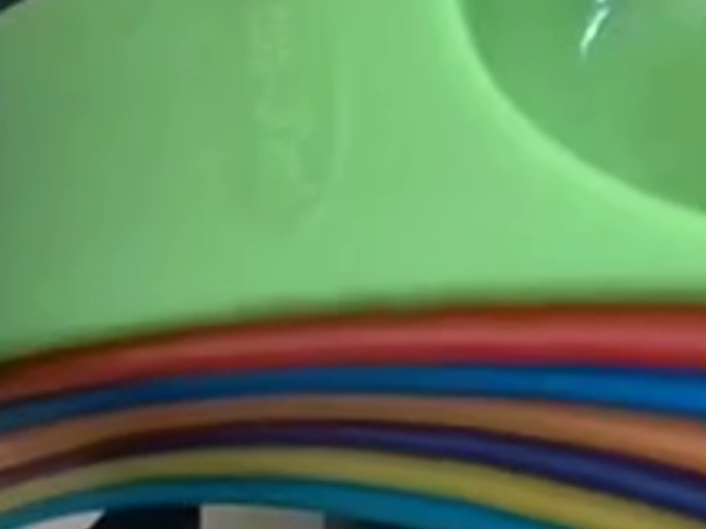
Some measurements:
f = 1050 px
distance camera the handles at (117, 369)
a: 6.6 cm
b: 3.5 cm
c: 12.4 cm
a
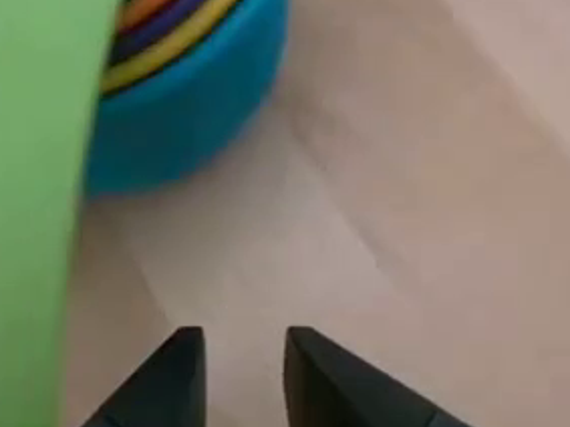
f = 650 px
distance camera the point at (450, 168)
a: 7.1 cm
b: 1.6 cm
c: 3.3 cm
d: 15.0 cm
d
